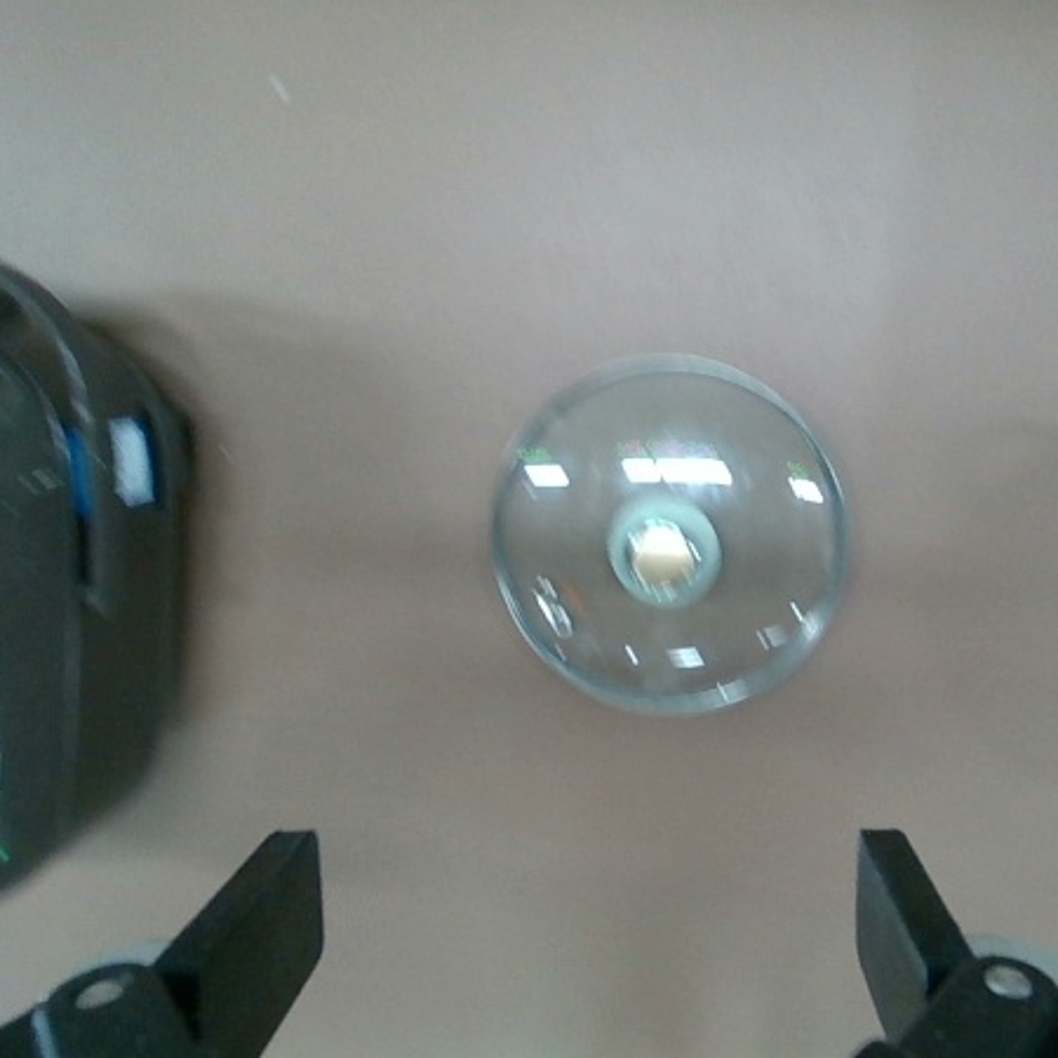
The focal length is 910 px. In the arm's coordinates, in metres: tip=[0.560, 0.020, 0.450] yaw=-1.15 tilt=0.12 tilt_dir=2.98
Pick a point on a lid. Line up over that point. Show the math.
Lid: pixel (671, 513)
Spot straight below the gripper: (678, 471)
Error right in the image ~ -0.003 m
Error up in the image ~ -0.022 m
Image right, in the arm's axes = (cos(yaw), sin(yaw)) = (cos(-1.15), sin(-1.15)) = (0.408, -0.913)
Image up, in the arm's axes = (-sin(yaw), cos(yaw)) = (0.913, 0.408)
Move = error right * image right + error up * image up = -0.003 * (0.408, -0.913) + (-0.022) * (0.913, 0.408) = (-0.021, -0.006) m
New position = tip + move = (0.560, 0.020) + (-0.021, -0.006) = (0.539, 0.014) m
Length of the move = sqrt((-0.021)**2 + (-0.006)**2) = 0.022 m
Lined up to begin with (within 0.02 m)? 0.022 >= 0.02, so no
